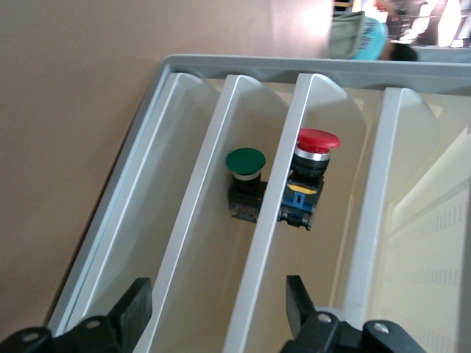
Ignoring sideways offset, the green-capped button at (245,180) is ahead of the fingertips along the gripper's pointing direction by 11.8cm.
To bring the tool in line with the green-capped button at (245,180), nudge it right.
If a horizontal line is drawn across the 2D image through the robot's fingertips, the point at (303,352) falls below it.
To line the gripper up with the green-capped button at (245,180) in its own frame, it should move 1.8cm to the right and 5.1cm up.
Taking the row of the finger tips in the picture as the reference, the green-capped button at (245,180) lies above it.
